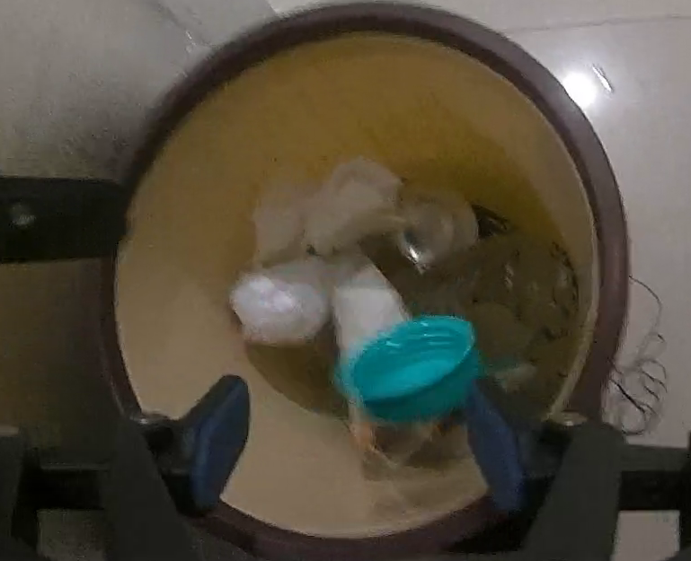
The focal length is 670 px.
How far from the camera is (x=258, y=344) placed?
1.374 ft

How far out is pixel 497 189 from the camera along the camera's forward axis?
0.391m

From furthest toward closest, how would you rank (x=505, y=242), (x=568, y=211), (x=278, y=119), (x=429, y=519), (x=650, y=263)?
(x=650, y=263), (x=505, y=242), (x=278, y=119), (x=568, y=211), (x=429, y=519)

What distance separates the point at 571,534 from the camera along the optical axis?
0.065 m

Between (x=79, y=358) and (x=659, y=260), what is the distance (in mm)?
613

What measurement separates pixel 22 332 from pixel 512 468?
0.341 m

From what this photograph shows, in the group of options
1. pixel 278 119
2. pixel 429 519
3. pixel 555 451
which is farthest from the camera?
pixel 278 119

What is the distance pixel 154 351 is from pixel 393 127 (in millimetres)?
176

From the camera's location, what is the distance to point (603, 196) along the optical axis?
0.802ft

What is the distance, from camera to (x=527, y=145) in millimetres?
318

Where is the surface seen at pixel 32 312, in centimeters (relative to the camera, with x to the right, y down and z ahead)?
(-18.7, 2.2, 37.0)

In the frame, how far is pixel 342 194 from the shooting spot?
1.331ft

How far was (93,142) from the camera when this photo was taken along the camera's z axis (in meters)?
0.416

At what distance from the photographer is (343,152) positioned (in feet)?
1.265

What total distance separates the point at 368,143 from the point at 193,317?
14.1 cm

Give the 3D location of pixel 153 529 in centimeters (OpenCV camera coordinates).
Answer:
(-2.1, 2.8, 6.8)

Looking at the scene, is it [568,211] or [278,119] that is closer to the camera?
[568,211]

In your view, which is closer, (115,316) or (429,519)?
(429,519)

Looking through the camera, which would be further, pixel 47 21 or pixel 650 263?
pixel 650 263

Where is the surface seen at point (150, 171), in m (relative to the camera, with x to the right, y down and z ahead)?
(-0.100, -0.054, 0.329)

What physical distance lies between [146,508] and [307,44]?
272 millimetres

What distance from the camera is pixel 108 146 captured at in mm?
431

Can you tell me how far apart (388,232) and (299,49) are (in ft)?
0.471
